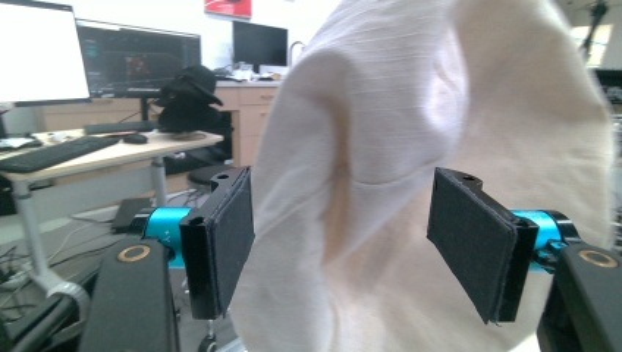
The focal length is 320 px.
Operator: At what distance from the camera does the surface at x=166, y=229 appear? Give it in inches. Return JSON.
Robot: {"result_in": 3.1}
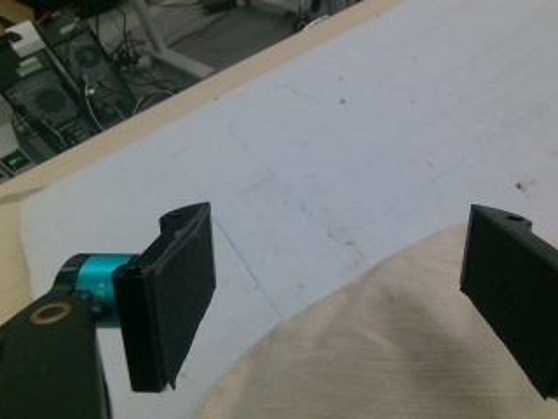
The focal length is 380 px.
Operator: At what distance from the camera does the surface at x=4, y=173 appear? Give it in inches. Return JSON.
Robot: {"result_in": 53.6}
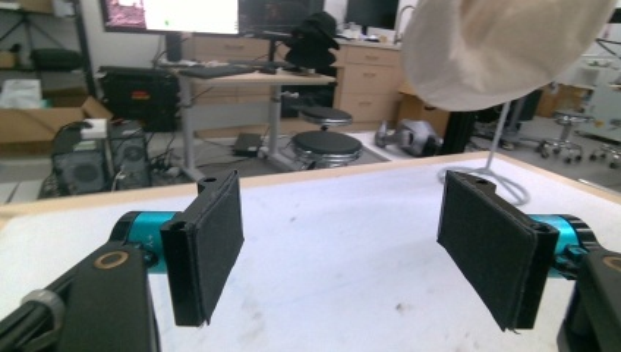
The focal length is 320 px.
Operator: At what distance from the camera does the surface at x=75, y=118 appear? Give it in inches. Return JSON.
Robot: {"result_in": 77.4}
